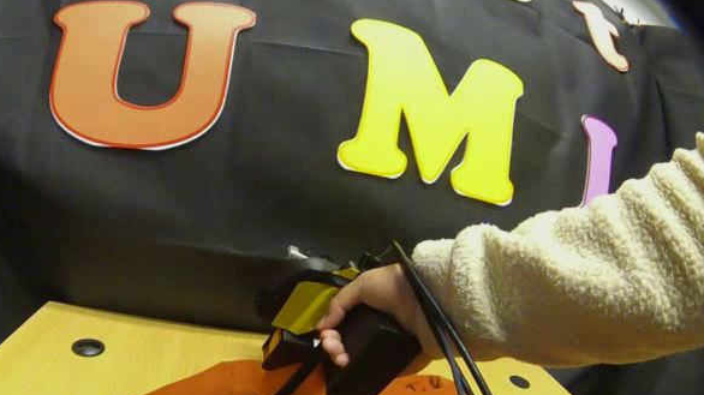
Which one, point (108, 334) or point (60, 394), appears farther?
point (108, 334)

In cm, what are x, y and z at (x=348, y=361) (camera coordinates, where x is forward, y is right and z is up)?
(27.2, 0.4, -14.0)

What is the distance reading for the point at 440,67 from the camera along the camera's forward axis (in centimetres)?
63.3

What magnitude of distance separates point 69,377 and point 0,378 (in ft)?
0.33

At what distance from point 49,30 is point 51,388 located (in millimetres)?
632

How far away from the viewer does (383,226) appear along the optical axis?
2.019 feet

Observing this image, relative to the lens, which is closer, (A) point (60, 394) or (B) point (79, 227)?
(A) point (60, 394)

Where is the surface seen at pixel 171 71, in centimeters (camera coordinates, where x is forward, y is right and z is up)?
(50.4, -24.3, 22.7)

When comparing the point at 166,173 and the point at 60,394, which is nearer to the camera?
the point at 60,394

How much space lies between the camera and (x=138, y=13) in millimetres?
487

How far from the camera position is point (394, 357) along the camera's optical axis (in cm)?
26.9

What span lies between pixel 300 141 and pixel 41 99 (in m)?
0.41

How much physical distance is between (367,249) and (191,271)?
0.29 meters

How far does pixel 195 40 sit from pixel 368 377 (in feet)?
1.82

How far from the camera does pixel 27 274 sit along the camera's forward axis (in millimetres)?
489

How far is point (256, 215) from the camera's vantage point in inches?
22.08

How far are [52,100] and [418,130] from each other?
1.854 feet

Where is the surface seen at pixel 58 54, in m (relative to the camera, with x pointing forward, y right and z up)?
(0.440, -0.409, 0.294)

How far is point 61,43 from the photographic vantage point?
17.32 inches

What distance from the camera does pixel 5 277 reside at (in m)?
0.46

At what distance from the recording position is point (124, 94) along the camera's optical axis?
1.577ft
